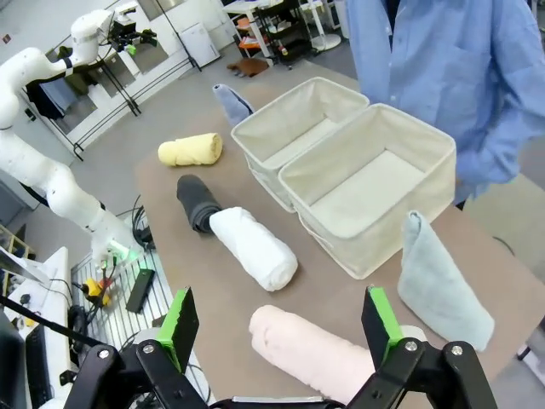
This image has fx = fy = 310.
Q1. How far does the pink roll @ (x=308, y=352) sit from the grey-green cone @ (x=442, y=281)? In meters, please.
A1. Estimated: 0.220 meters.

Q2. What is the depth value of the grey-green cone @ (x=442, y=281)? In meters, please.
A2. 0.370 meters.

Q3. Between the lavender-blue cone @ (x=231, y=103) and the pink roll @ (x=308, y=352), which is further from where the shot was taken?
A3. That's the lavender-blue cone.

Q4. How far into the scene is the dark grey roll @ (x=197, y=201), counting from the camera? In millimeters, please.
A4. About 718 millimeters from the camera.

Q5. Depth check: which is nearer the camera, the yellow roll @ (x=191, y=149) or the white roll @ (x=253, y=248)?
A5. The white roll, I think.

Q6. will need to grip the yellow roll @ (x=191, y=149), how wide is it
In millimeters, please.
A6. 87 millimeters or so.

